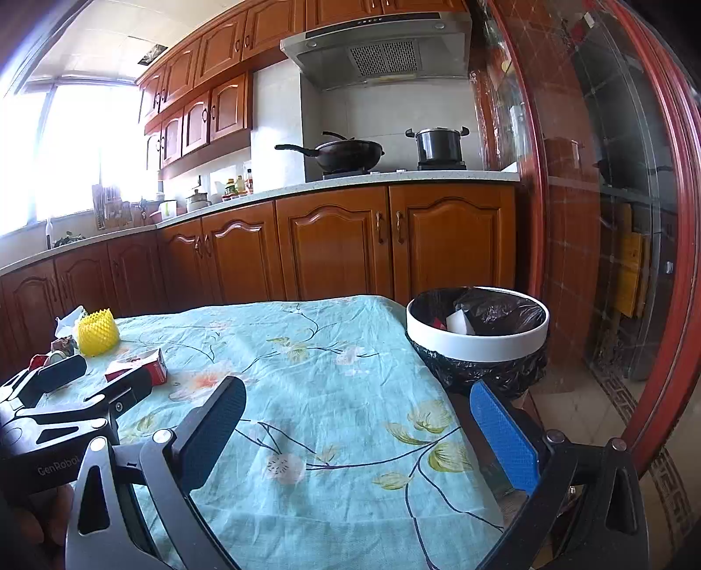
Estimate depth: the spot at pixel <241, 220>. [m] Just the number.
1.07
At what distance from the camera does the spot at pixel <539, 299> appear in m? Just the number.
0.72
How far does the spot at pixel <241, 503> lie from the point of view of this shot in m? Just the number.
0.12
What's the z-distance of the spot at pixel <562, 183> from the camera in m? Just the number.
0.51
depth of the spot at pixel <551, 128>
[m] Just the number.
0.49
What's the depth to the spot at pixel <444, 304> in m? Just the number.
0.42
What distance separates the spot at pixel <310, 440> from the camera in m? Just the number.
0.19
